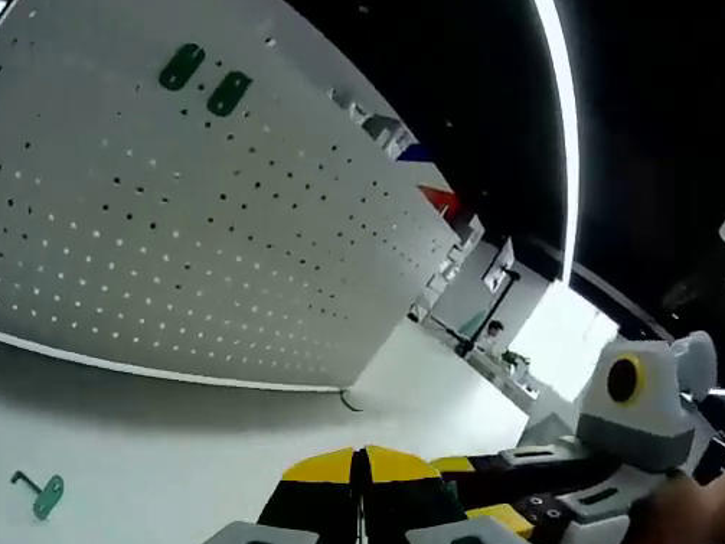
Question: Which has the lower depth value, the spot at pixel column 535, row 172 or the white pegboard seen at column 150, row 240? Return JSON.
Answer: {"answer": "white pegboard seen at column 150, row 240"}

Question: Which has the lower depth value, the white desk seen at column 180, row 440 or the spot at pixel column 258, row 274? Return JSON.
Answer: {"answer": "white desk seen at column 180, row 440"}

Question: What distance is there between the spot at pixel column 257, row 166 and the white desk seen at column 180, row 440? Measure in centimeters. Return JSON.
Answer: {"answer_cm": 28.9}

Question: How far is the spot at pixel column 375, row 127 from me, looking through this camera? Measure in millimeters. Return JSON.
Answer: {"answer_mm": 2770}

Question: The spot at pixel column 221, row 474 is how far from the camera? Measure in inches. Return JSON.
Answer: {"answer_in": 9.3}

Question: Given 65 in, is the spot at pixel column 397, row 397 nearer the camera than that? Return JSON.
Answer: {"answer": true}

